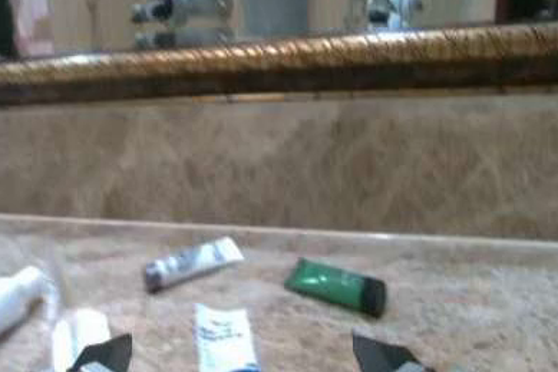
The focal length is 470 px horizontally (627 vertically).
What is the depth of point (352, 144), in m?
0.547
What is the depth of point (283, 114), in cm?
56.4
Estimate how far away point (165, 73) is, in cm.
59.1
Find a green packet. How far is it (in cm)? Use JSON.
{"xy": [332, 285], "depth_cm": 45.4}
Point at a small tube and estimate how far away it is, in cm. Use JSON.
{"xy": [220, 253], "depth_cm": 53.7}
